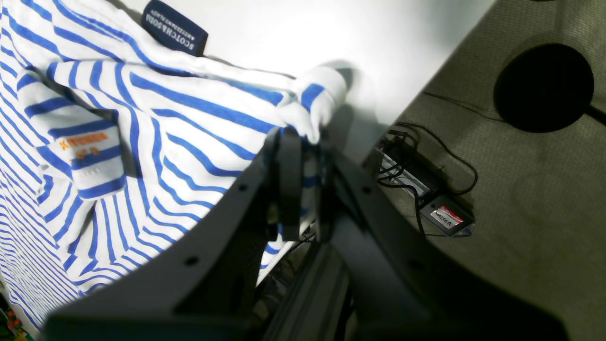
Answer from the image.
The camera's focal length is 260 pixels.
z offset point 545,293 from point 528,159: 5 inches
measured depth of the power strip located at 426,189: 32 inches
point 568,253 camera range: 30 inches
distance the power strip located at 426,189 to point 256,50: 31 inches
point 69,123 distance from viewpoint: 7 inches
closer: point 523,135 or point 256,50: point 256,50
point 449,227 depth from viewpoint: 32 inches
